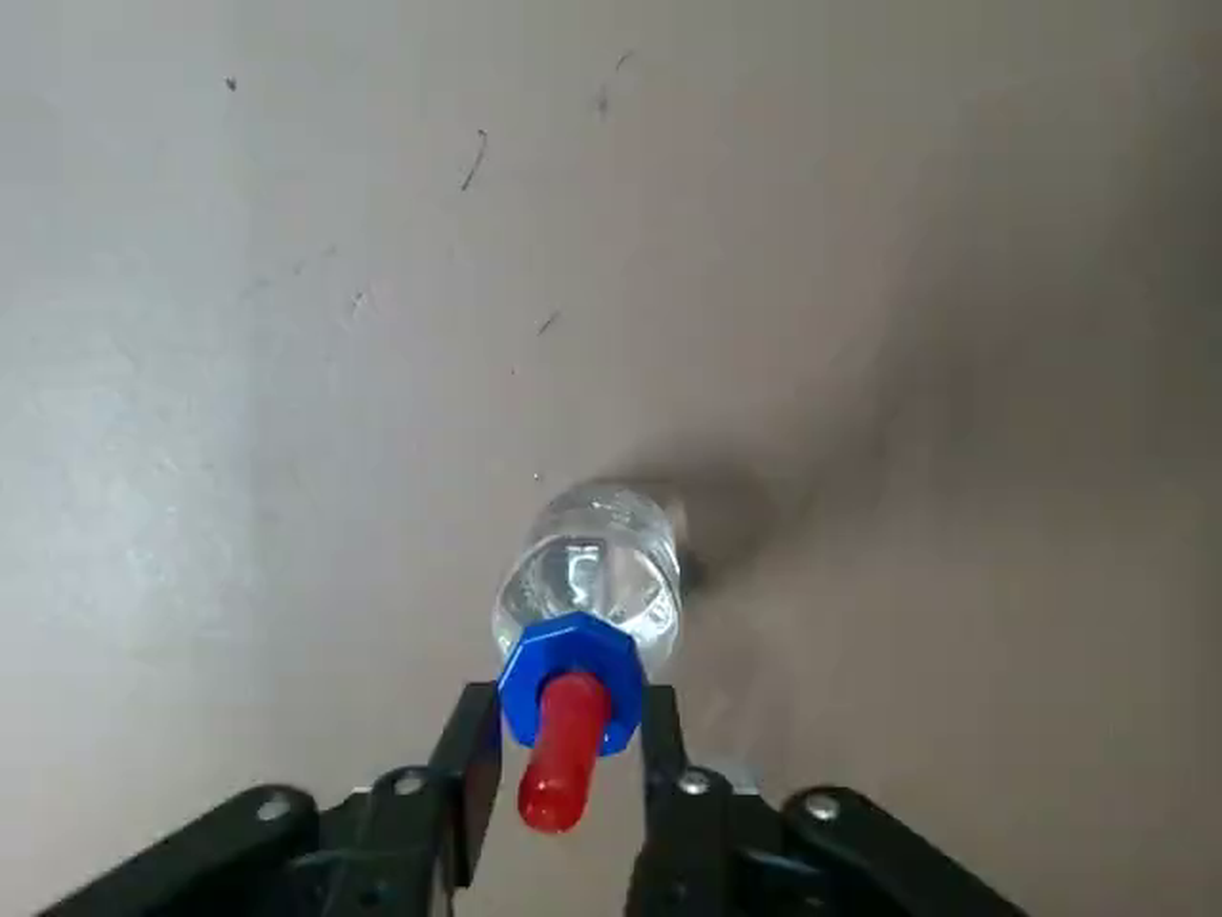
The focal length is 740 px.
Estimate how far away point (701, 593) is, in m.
0.28
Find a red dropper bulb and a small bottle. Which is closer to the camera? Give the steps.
Red dropper bulb: at (575, 705), depth ≈ 15.9 cm
Small bottle: at (600, 558), depth ≈ 21.5 cm
Compare the depths: 15.9 < 21.5
Answer: red dropper bulb
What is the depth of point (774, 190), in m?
0.25
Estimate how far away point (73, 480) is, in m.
0.28
